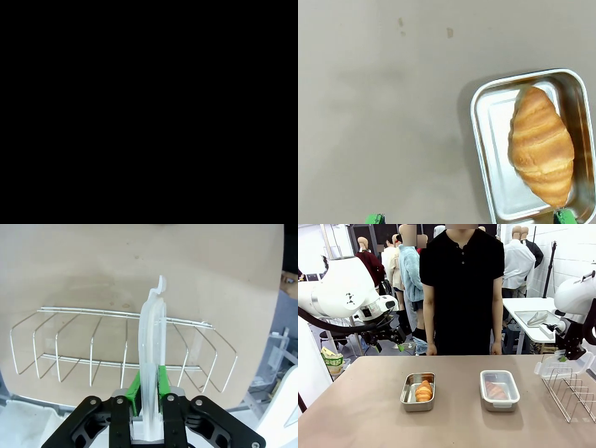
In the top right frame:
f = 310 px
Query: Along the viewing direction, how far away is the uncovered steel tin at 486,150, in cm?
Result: 35.5 cm.
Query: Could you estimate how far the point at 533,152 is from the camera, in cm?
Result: 31.6 cm.
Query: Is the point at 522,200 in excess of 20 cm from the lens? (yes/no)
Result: Yes.
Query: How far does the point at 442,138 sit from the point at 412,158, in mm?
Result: 42 mm.
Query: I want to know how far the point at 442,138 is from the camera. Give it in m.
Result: 0.356 m.
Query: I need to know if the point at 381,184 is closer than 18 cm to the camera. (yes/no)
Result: No.
